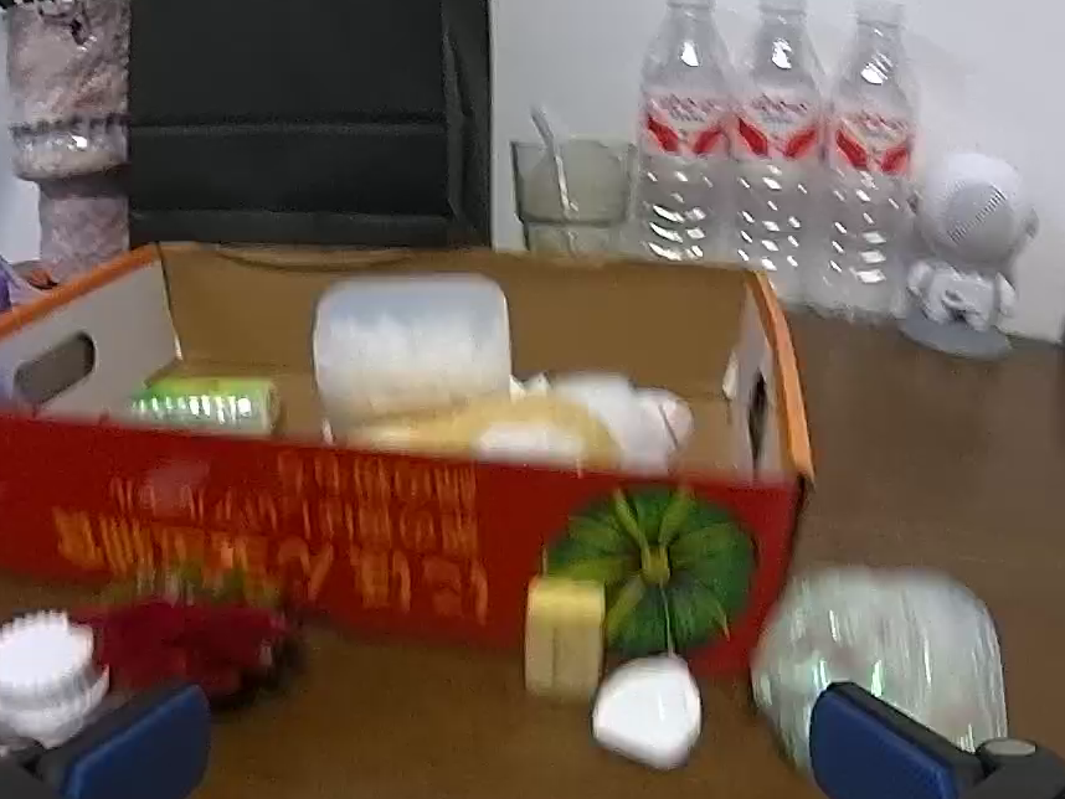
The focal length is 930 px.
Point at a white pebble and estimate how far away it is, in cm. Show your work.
Pixel: (647, 712)
Endpoints: (591, 713), (703, 713)
Size in pixels = 703 − 591 = 112 px
Actual size ≈ 3.0 cm
Distance = focal length × actual size ÷ size in pixels = 930 × 3.0 ÷ 112 = 24.9 cm
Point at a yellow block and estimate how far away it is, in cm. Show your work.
Pixel: (562, 632)
Endpoints: (524, 638), (603, 640)
Size in pixels = √((603 − 524)² + (640 − 638)²) = 79 px
Actual size ≈ 2.2 cm
Distance = focal length × actual size ÷ size in pixels = 930 × 2.2 ÷ 79 = 25.9 cm
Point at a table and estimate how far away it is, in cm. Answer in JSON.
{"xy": [945, 446], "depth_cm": 43.0}
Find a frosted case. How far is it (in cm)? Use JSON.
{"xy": [411, 340], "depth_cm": 30.1}
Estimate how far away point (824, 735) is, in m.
0.130
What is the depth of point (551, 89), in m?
0.638
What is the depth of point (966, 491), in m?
0.384
